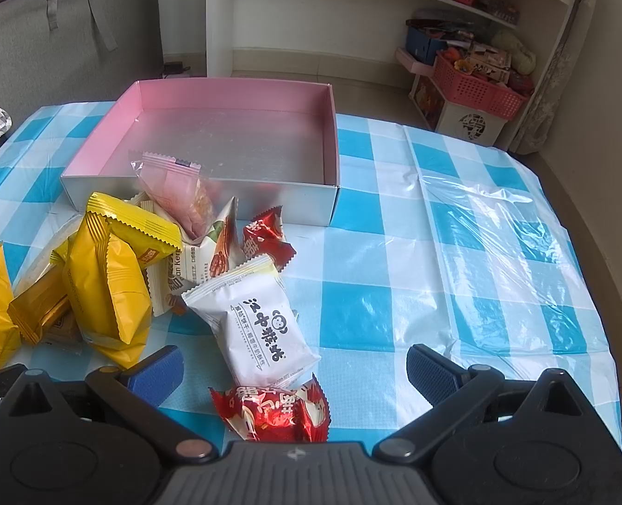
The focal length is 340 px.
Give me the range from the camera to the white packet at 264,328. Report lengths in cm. 20.1 centimetres
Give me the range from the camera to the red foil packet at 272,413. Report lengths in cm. 17.4 centimetres
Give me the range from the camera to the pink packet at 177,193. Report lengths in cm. 19.7 centimetres
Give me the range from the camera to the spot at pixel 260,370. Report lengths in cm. 19.6 centimetres
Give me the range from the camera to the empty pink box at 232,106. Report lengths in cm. 40.2 centimetres
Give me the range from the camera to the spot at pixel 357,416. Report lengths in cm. 20.4 centimetres
